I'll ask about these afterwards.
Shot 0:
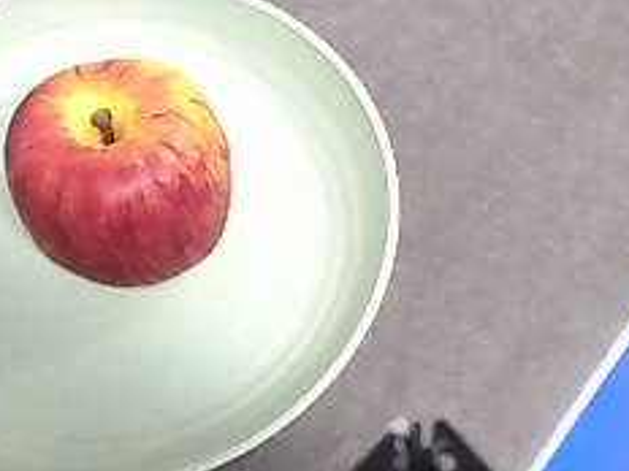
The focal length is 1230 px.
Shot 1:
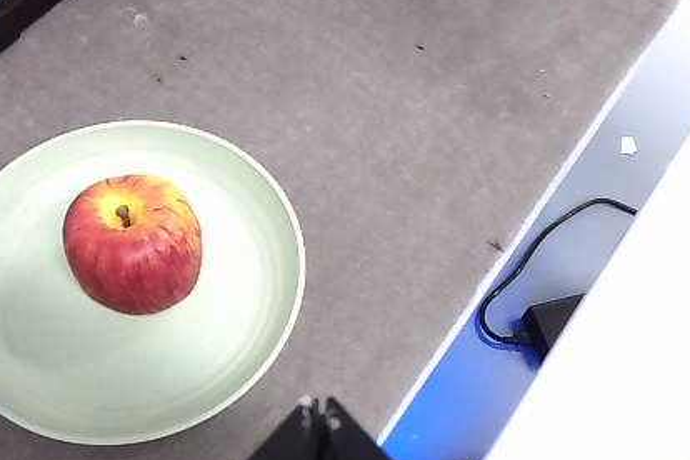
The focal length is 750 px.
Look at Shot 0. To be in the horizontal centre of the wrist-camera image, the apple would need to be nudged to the right.
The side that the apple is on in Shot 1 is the left.
